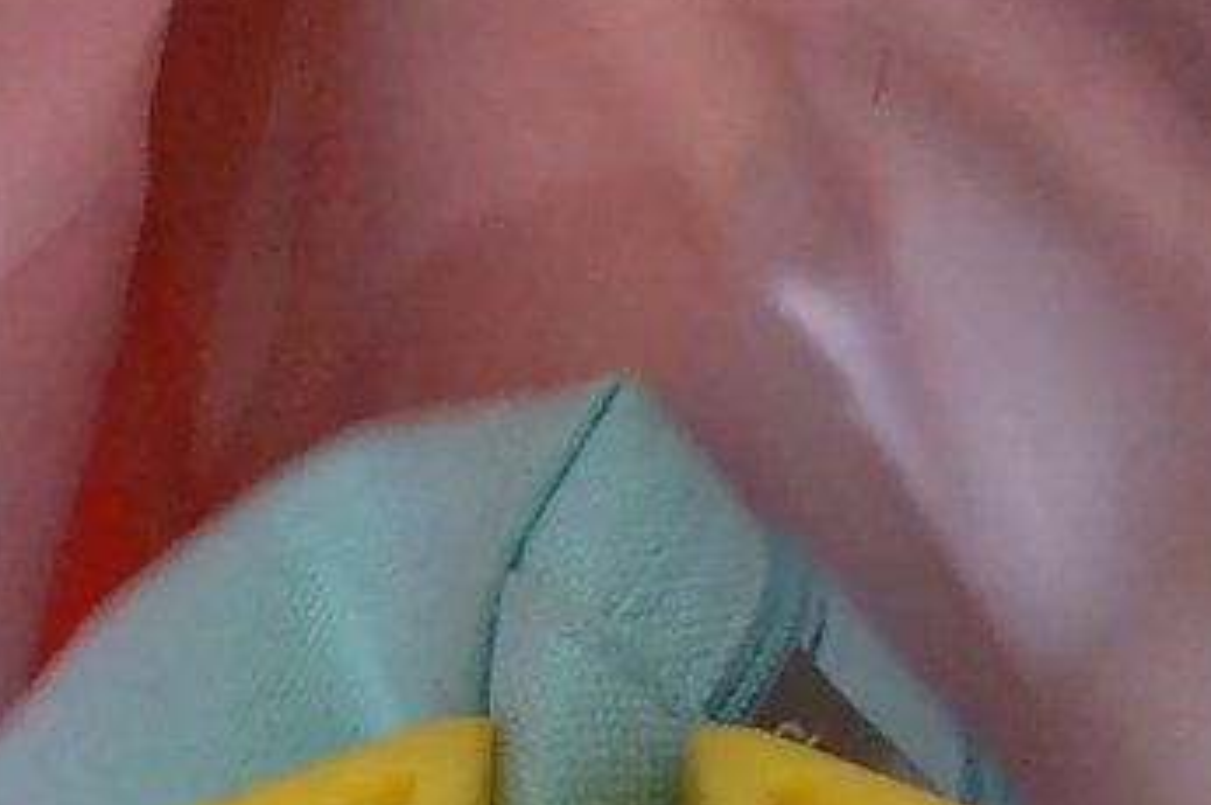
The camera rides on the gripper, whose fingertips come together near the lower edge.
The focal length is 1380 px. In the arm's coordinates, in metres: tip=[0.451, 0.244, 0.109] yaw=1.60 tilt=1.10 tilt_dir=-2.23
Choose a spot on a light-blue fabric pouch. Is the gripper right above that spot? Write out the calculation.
Light-blue fabric pouch: pixel (341, 607)
Going straight down, the gripper lands at: (596, 798)
Gap right in the image ≈ -0.013 m
Gap up in the image ≈ 0.012 m
Image right, in the arm's axes = (cos(yaw), sin(yaw)) = (cos(1.60), sin(1.60)) = (-0.029, 1.000)
Image up, in the arm's axes = (-sin(yaw), cos(yaw)) = (-1.000, -0.029)
Move = gap right × image right + gap up × image up = -0.013 × (-0.029, 1.000) + 0.012 × (-1.000, -0.029) = (-0.012, -0.013) m
New position = tip + move = (0.451, 0.244) + (-0.012, -0.013) = (0.439, 0.231) m
Length of the move = √((-0.012)² + (-0.013)²) = 0.018 m
Lined up (within 0.02 m)? 0.018 < 0.02, so yes
